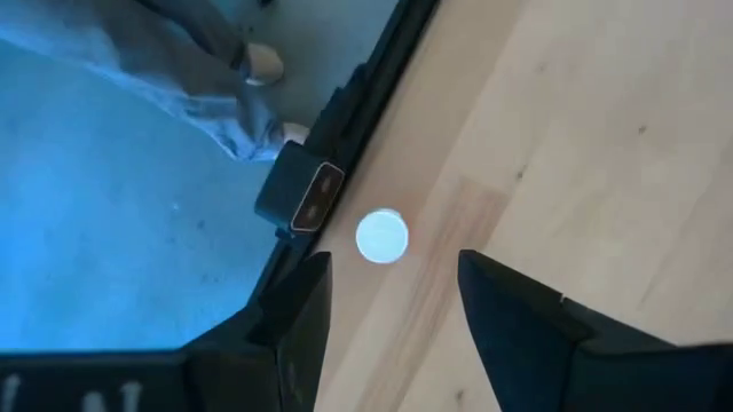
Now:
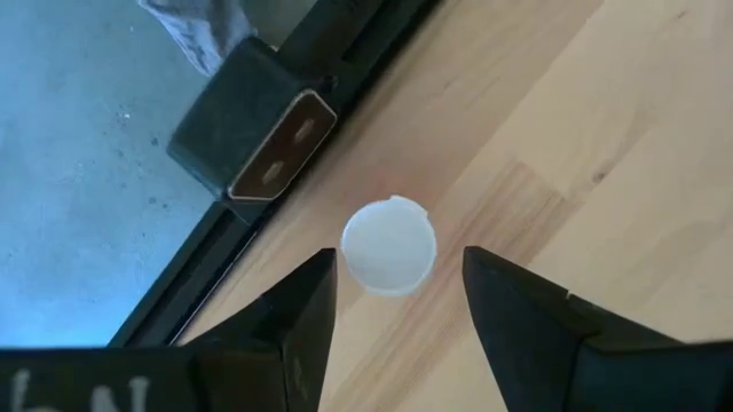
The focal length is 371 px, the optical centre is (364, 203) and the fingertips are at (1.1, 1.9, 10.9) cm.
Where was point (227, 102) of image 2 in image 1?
[282, 178]
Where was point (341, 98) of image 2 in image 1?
[345, 161]
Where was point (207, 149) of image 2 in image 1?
[276, 204]
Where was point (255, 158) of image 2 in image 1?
[302, 205]
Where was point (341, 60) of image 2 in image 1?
[340, 138]
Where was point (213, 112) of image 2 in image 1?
[276, 184]
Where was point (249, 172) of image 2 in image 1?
[300, 213]
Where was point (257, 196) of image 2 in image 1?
[306, 228]
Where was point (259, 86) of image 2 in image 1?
[298, 166]
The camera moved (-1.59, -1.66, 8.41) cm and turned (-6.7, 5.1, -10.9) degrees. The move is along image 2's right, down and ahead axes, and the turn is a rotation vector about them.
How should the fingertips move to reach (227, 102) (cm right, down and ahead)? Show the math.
Match in image 1: (282, 178)
Lens distortion: small
With the camera's turn undone = (282, 178) rotated by (6.7, -5.1, 10.9) degrees = (256, 114)
Parallax in x = 256 − 227 = 29 px
Pixels from centre = 256 − 364 = -108 px
Depth = (focal length × move right − pixels from centre × move ahead) / parallax = (371 × (-1.59) − (-108) × 8.41) / 29 = (-589.89 − (-908.28)) / 29 = 318.39 / 29 = 11.0 cm
Right of the camera = (x − centre x) × depth / focal length = (227 − 364) × 11.0 / 371 = -4.1 cm
Down from the camera = (y − centre y) × depth / focal length = (102 − 203) × 11.0 / 371 = -3.0 cm
Offset = (right, down, depth) − fingertips = (-4.1, -3.0, 11.0) − (1.1, 1.9, 10.9) = (-5.2, -4.9, 0.1) cm
Between the fingers? no
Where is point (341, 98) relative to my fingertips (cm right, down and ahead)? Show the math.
Match in image 1: (345, 161)
Lens distortion: small
With the camera's turn undone = (345, 161) rotated by (6.7, -5.1, 10.9) degrees = (324, 110)
Parallax in x = 324 − 341 = -17 px
Pixels from centre = 324 − 364 = -40 px
Depth = (focal length × move right − pixels from centre × move ahead) / parallax = (371 × (-1.59) − (-40) × 8.41) / (-17) = (-589.89 − (-336.4)) / (-17) = -253.49 / (-17) = 14.9 cm
Right of the camera = (x − centre x) × depth / focal length = (341 − 364) × 14.9 / 371 = -0.9 cm
Down from the camera = (y − centre y) × depth / focal length = (98 − 203) × 14.9 / 371 = -4.2 cm
Offset = (right, down, depth) − fingertips = (-0.9, -4.2, 14.9) − (1.1, 1.9, 10.9) = (-2.0, -6.1, 4.0) cm
Between the fingers? no
